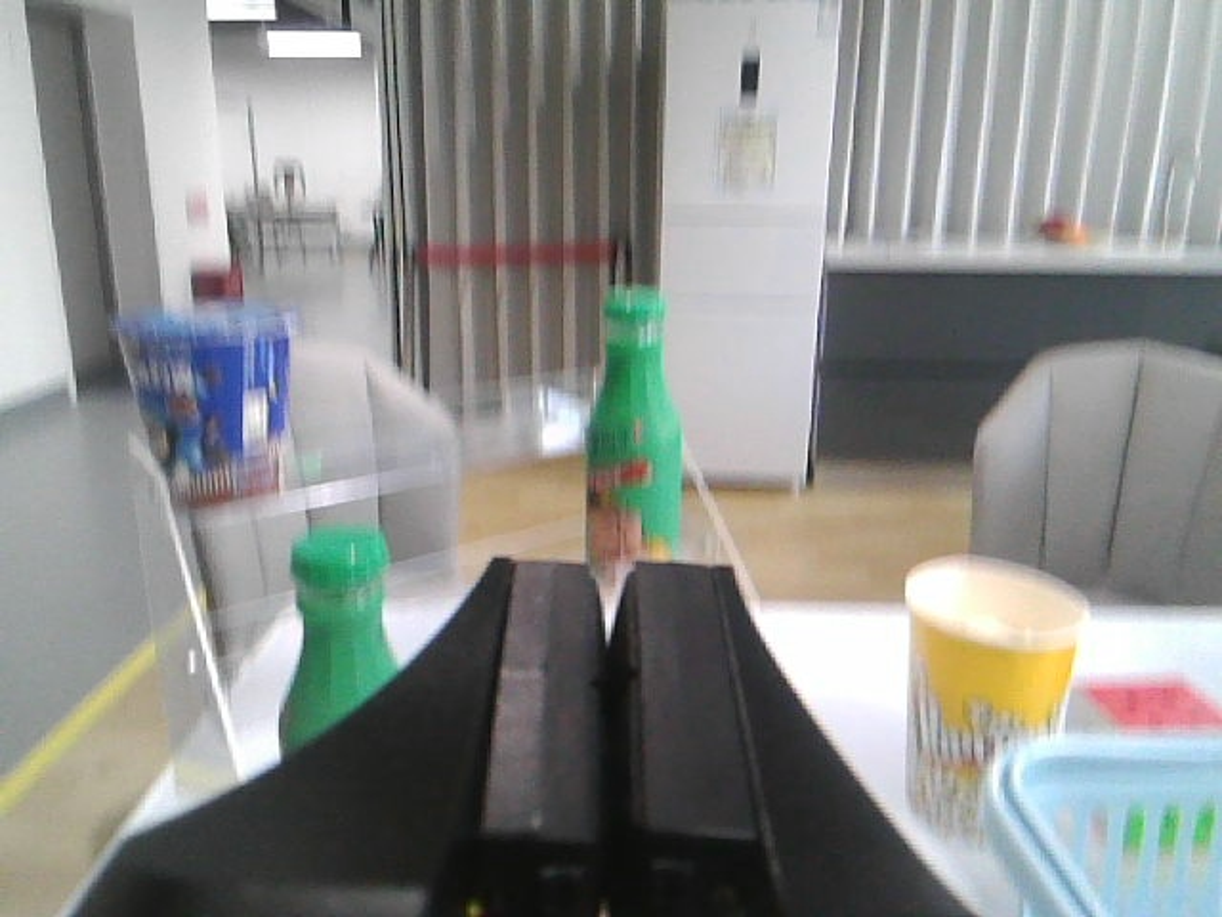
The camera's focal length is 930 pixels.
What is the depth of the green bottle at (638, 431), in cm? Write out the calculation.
Actual size ≈ 6.1 cm
Endpoints: (589, 431), (680, 431)
Size in pixels = 680 - 589 = 91 px
Depth = focal length · actual size / size in pixels = 930 · 6.1 / 91 = 62.3 cm
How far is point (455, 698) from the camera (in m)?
0.08
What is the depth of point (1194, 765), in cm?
48.3
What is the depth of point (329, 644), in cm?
43.1
